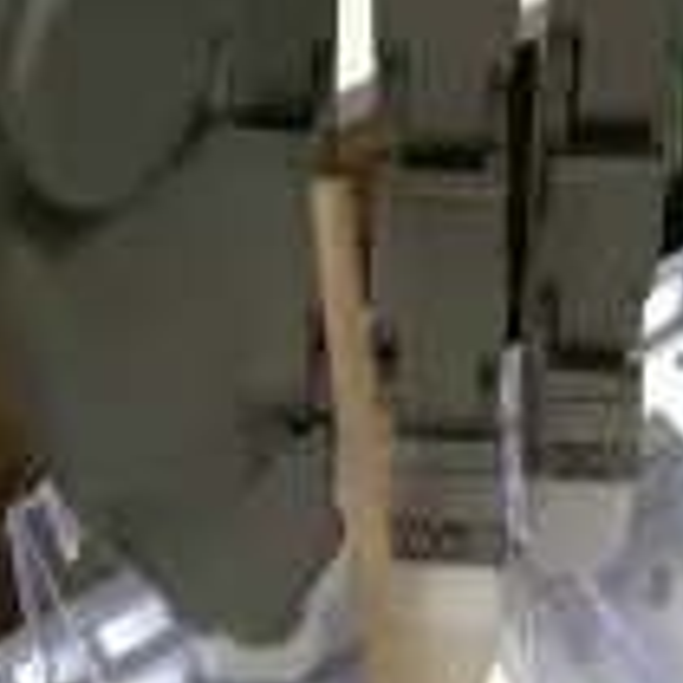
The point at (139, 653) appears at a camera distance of 9.8 in.
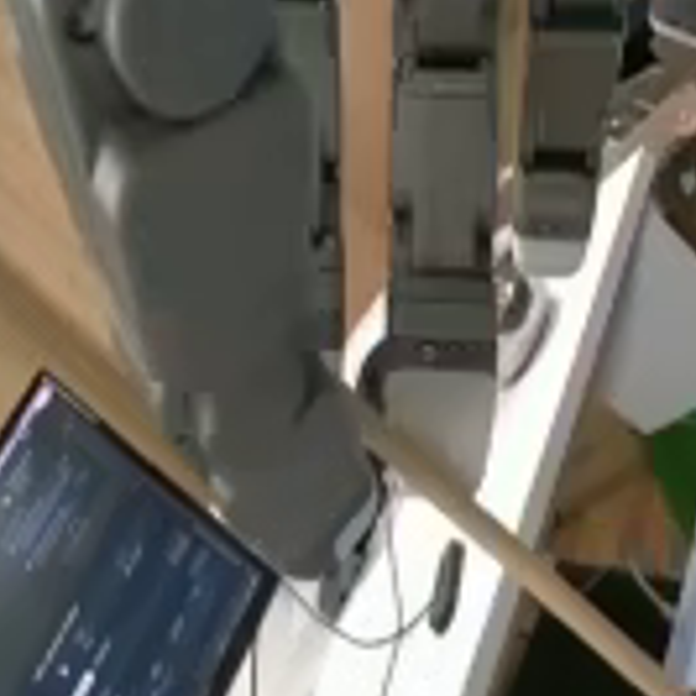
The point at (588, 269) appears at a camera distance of 25.6 in.
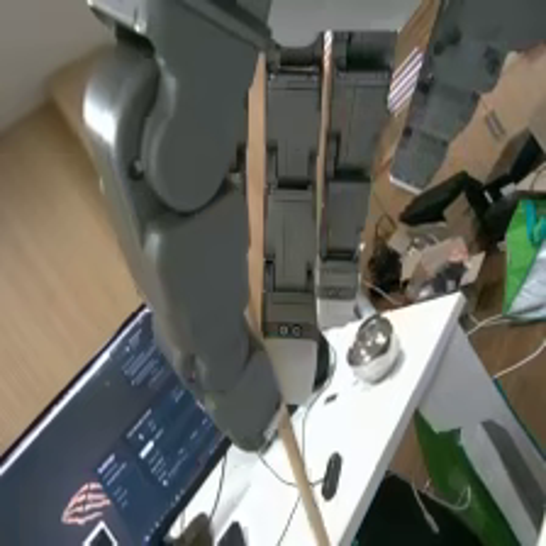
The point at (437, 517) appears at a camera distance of 27.2 in.
